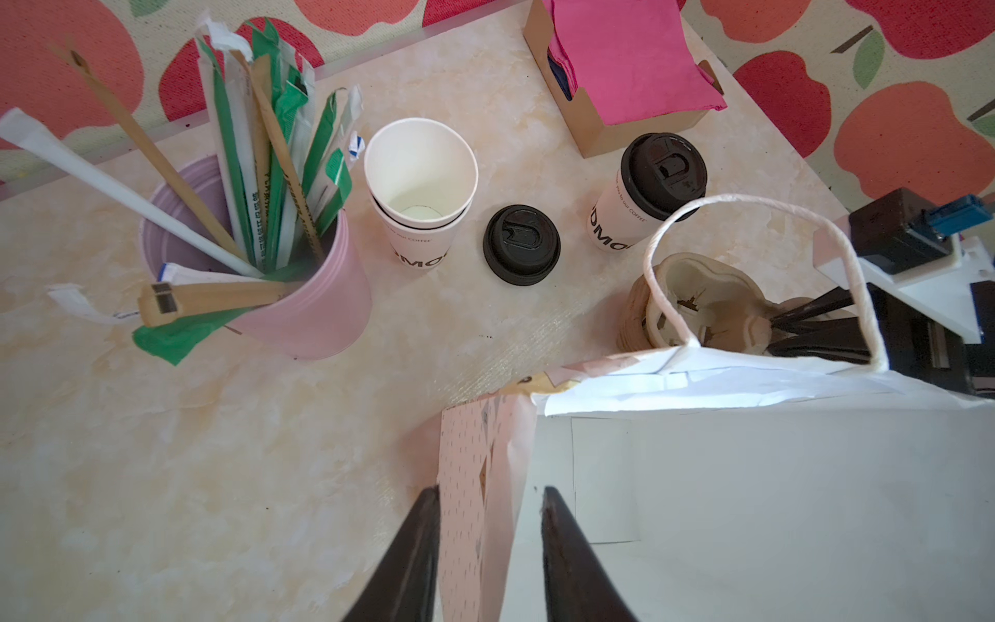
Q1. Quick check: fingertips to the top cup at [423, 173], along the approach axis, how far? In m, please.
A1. 0.281m

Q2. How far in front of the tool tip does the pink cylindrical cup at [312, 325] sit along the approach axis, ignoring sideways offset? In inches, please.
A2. 6.2in

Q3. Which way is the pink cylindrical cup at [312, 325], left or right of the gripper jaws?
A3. left

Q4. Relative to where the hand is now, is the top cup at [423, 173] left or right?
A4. left

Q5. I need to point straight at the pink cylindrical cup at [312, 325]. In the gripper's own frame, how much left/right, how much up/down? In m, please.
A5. 0.124m to the left, 0.037m down

